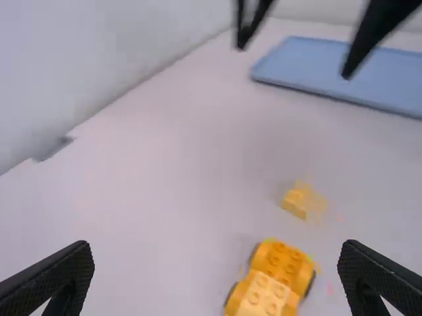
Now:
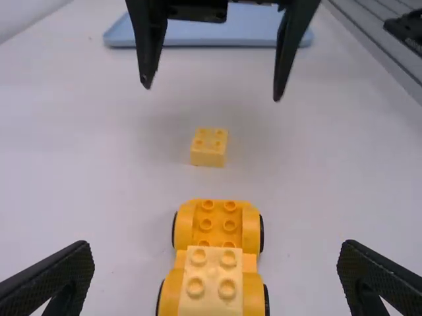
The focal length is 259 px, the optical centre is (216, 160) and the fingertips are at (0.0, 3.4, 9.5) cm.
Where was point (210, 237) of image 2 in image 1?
[275, 270]
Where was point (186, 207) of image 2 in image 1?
[266, 242]
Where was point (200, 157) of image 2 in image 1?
[289, 206]
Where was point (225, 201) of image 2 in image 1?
[293, 249]
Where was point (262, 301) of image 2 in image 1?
out of view
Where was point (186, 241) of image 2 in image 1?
[258, 265]
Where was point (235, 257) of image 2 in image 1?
[284, 292]
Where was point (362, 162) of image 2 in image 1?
out of view
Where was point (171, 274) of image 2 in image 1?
[242, 282]
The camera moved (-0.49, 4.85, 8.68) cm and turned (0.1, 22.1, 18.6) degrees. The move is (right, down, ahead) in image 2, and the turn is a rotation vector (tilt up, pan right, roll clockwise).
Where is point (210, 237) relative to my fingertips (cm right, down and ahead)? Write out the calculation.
In image 1: (275, 270)
Lens distortion: small
With the camera's turn undone = (275, 270) rotated by (-0.1, -22.1, -18.6) degrees = (207, 259)
Shift in y = 259 - 237 = 22 px
Pixels from centre = 259 - 160 = 99 px
Depth = (focal length * move down - pixels from centre * move ahead) / shift = (259 * 4.85 - 99 * 8.68) / 22 = (1256.15 - 859.32) / 22 = 396.83 / 22 = 18.0 cm
Right of the camera = (x - centre x) * depth / focal length = (210 - 216) * 18.0 / 259 = -0.4 cm
Down from the camera = (y - centre y) * depth / focal length = (237 - 160) * 18.0 / 259 = 5.4 cm
Offset = (right, down, depth) - fingertips = (-0.4, 5.4, 18.0) - (0.0, 3.4, 9.5) = (-0.4, 2.0, 8.5) cm
If I closed now, would that point be between the fingertips? no
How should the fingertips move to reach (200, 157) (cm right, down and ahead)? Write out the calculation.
In image 1: (289, 206)
Lens distortion: small
With the camera's turn undone = (289, 206) rotated by (-0.1, -22.1, -18.6) degrees = (199, 196)
Shift in y = 196 - 157 = 39 px
Pixels from centre = 196 - 160 = 36 px
Depth = (focal length * move down - pixels from centre * move ahead) / shift = (259 * 4.85 - 36 * 8.68) / 39 = (1256.15 - 312.48) / 39 = 943.67 / 39 = 24.2 cm
Right of the camera = (x - centre x) * depth / focal length = (200 - 216) * 24.2 / 259 = -1.5 cm
Down from the camera = (y - centre y) * depth / focal length = (157 - 160) * 24.2 / 259 = -0.3 cm
Offset = (right, down, depth) - fingertips = (-1.5, -0.3, 24.2) - (0.0, 3.4, 9.5) = (-1.5, -3.7, 14.7) cm
If I closed now, would that point be between the fingertips? no
